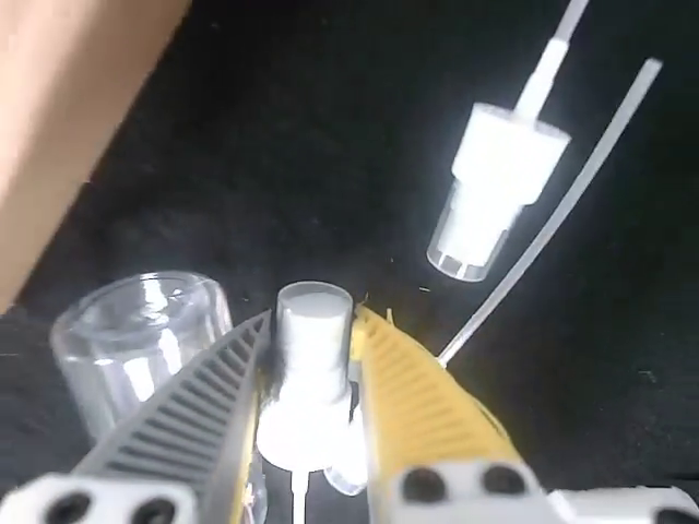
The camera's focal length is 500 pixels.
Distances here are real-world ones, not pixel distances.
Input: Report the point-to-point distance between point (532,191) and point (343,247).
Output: It's about 5.6 centimetres.
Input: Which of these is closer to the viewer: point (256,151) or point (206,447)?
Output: Point (206,447) is the nearer one.
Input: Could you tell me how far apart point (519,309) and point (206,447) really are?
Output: Straight line: 11.0 centimetres.
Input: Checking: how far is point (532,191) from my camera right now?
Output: 12.8 centimetres or so.
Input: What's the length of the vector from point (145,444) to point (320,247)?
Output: Roughly 8.1 centimetres.
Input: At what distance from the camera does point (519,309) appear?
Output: 16.0 centimetres.
